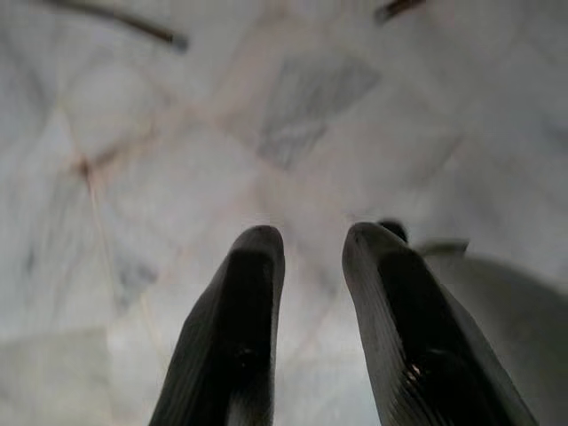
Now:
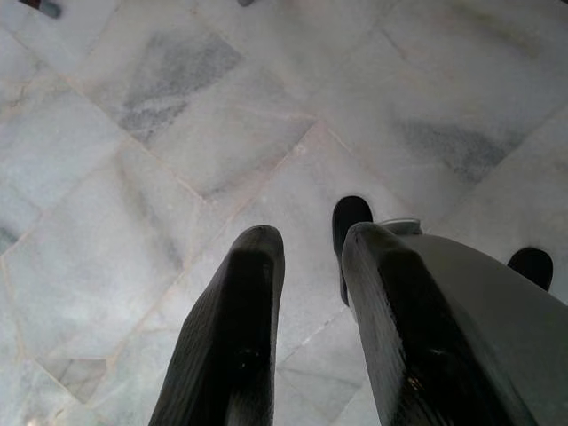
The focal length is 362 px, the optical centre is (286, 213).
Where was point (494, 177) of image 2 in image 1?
out of view
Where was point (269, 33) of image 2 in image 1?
[407, 49]
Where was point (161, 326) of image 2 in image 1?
[318, 357]
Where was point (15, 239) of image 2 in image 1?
[155, 278]
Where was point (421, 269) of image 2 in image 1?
on the gripper
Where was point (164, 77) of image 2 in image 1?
[300, 102]
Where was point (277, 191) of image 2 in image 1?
[430, 208]
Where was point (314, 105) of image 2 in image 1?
[461, 118]
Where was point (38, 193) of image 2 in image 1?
[175, 230]
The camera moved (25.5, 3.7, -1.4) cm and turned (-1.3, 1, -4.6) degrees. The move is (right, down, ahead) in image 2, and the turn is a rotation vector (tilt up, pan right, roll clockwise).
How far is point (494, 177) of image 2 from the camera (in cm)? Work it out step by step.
Same point in image 1: out of view, so can't triangulate
Depth by eye ≈ 61.1 cm
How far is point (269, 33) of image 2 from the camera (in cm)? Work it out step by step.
Same point in image 1: (407, 49)
Lens distortion: small
With the camera's turn undone = (407, 49) rotated by (1.3, -1, 4.6) degrees = (414, 50)
Disparity in x = 414 − 269 = 145 px
Pixels from centre = 414 − 286 = 128 px
Depth = (focal length × move right − pixels from centre × move ahead) ÷ disparity = (362 × 25.5 − 128 × (-1.4)) ÷ 145 = (9231 − (-179.2)) ÷ 145 = 9410.2 ÷ 145 = 64.9 cm
